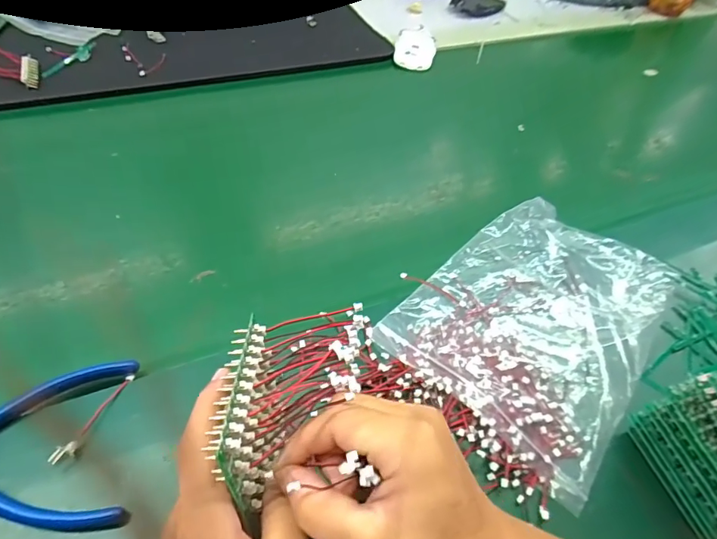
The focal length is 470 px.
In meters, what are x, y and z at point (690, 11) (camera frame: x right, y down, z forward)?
(0.653, -0.507, 0.929)

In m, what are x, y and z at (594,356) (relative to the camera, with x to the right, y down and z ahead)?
(0.183, 0.067, 0.367)

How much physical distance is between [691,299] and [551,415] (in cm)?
20.0

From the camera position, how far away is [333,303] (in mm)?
549

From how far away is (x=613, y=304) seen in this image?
400 mm

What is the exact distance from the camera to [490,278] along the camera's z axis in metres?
0.413

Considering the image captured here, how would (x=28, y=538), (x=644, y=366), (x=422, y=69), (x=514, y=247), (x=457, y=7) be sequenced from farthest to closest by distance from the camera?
(x=457, y=7) → (x=422, y=69) → (x=514, y=247) → (x=644, y=366) → (x=28, y=538)

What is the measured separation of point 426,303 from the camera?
0.363 m

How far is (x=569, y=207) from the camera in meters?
0.753

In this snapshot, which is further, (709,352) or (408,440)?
(709,352)

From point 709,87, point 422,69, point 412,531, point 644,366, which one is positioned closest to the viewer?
point 412,531

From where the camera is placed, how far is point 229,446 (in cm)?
19.8

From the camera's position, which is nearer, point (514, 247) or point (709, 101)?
point (514, 247)

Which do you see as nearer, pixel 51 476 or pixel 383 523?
pixel 383 523

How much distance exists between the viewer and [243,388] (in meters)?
0.221

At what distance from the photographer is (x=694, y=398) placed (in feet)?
0.941

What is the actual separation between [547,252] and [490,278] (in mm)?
62

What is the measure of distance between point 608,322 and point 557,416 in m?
0.111

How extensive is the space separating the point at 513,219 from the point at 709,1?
0.859 m

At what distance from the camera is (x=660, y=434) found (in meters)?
0.306

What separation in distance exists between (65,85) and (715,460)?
704 millimetres

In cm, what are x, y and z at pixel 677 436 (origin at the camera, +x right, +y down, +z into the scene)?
(19.9, 10.4, 29.4)

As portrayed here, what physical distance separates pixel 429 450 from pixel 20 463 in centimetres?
25.4
